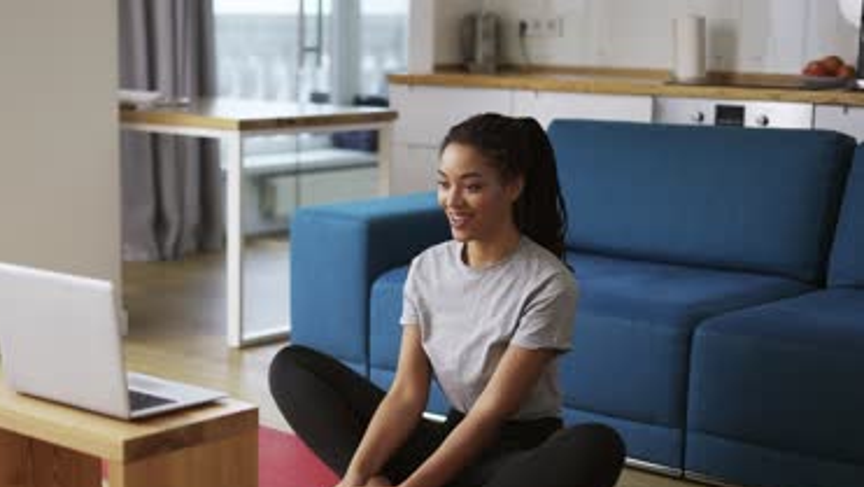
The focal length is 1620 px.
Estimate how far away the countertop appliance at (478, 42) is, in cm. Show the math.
Endpoints: (480, 11), (480, 73)
Real size: about 25.4 cm
Apparent size = 73 - 11 = 62 px
Distance from the camera = focal length * real size / apparent size = 1620 * 25.4 / 62 = 663.7 cm
